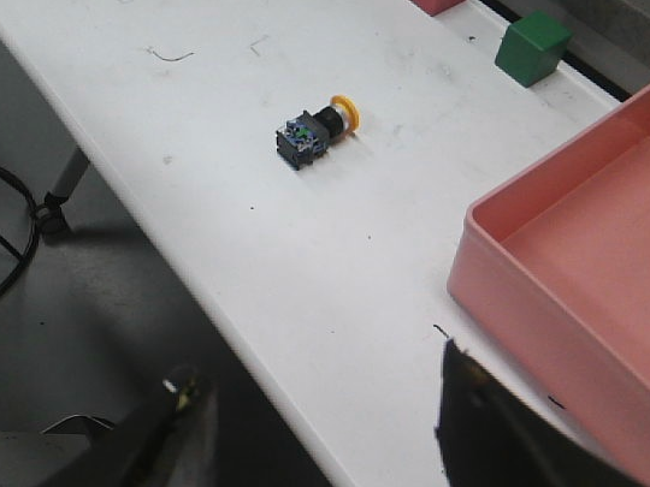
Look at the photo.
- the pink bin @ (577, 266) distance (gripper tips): 44.2cm.
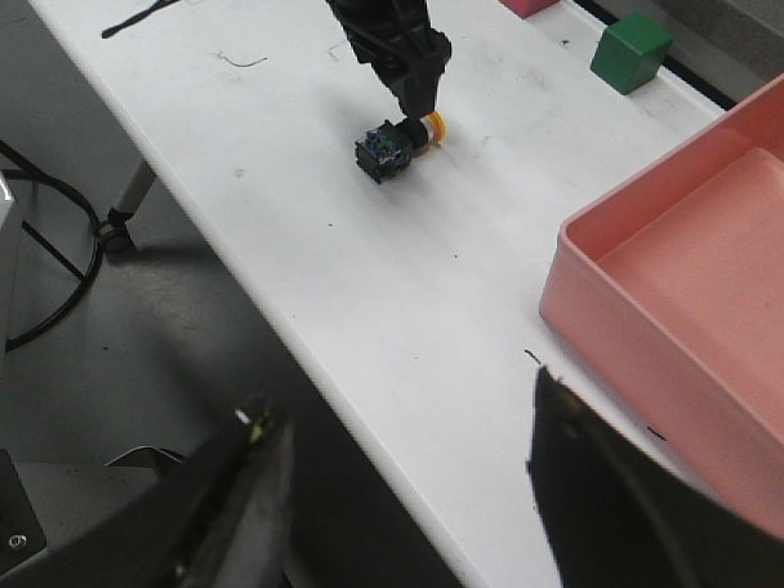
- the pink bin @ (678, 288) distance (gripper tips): 44.2cm.
